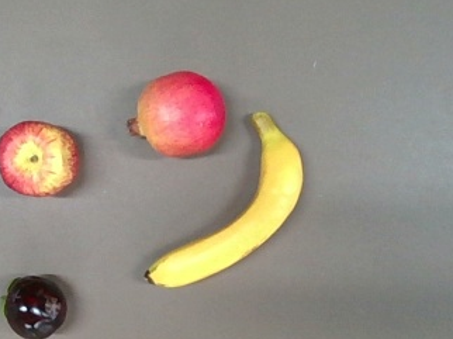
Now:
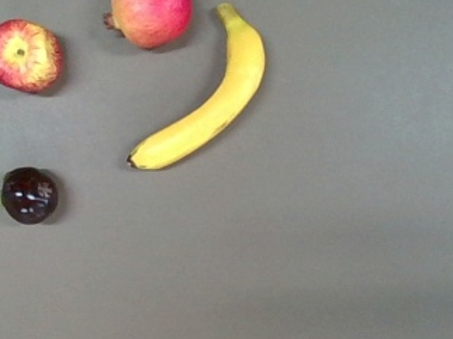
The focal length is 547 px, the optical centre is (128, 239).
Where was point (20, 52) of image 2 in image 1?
[33, 159]
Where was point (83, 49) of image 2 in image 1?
[102, 149]
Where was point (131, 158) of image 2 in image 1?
[149, 274]
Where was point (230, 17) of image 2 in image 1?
[266, 128]
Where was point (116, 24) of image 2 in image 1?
[141, 132]
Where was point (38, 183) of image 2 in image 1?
[46, 298]
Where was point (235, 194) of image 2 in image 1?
[261, 316]
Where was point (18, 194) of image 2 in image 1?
[23, 309]
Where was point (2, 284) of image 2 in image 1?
out of view
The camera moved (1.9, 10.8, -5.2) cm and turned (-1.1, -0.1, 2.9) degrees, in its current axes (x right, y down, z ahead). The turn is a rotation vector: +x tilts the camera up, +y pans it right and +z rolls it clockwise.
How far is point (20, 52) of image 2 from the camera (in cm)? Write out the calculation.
Match in image 1: (33, 159)
Lens distortion: small
Corrected for the turn = (33, 159) rotated by (1.1, 0.1, -2.9) degrees = (30, 153)
Parallax in y = 153 - 52 = 101 px
Pixels from centre = 153 - 239 = -86 px
Depth = (focal length * move down - pixels from centre * move ahead) / parallax = (547 * 10.8 - (-86) * (-5.2)) / 101 = (5907.6 - 447.2) / 101 = 5460.4 / 101 = 54.1 cm
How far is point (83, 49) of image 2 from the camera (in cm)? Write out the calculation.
Match in image 1: (102, 149)
Lens distortion: small
Corrected for the turn = (102, 149) rotated by (1.1, 0.1, -2.9) degrees = (98, 140)
Parallax in y = 140 - 49 = 91 px
Pixels from centre = 140 - 239 = -99 px
Depth = (focal length * move down - pixels from centre * move ahead) / parallax = (547 * 10.8 - (-99) * (-5.2)) / 91 = (5907.6 - 514.8) / 91 = 5392.8 / 91 = 59.3 cm
